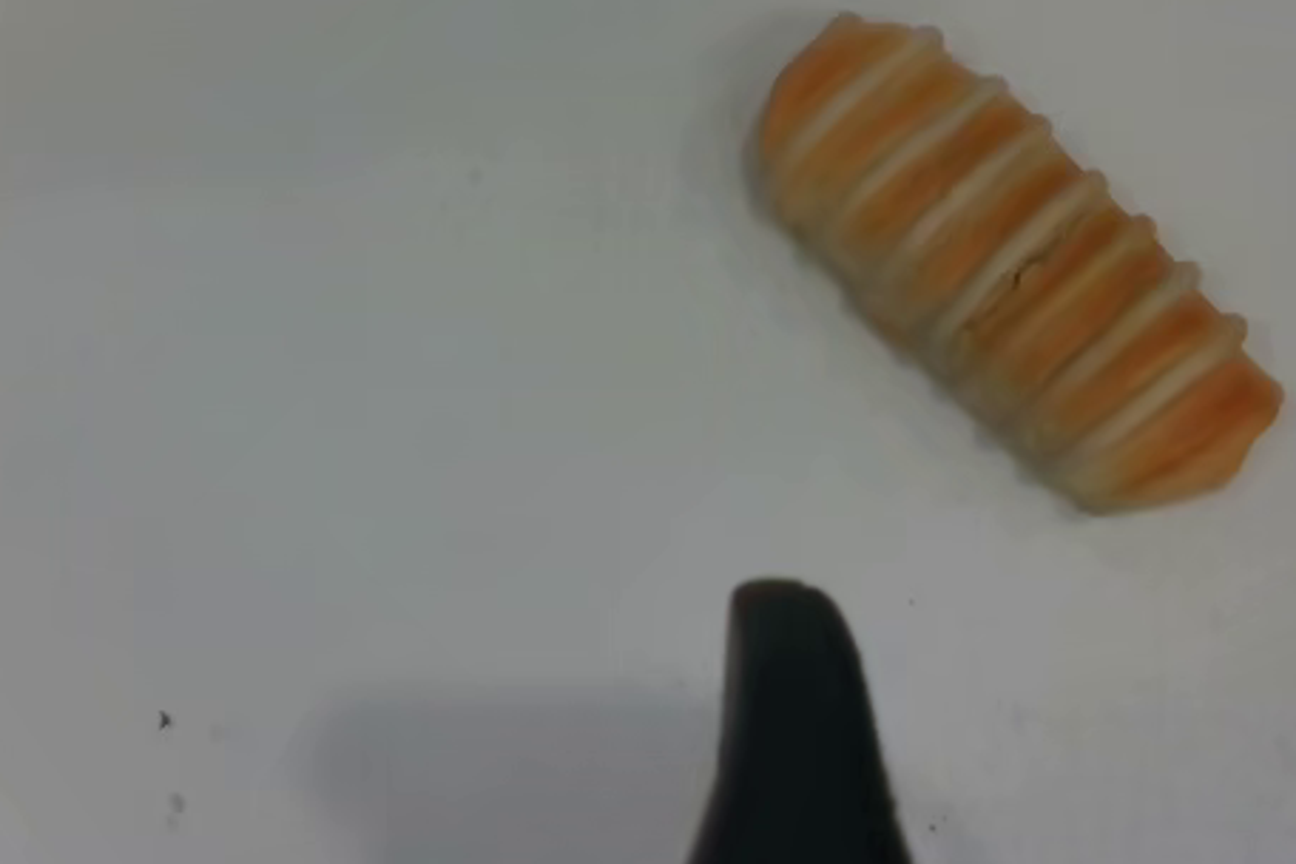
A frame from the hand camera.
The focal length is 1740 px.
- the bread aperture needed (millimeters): 64
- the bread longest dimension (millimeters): 147
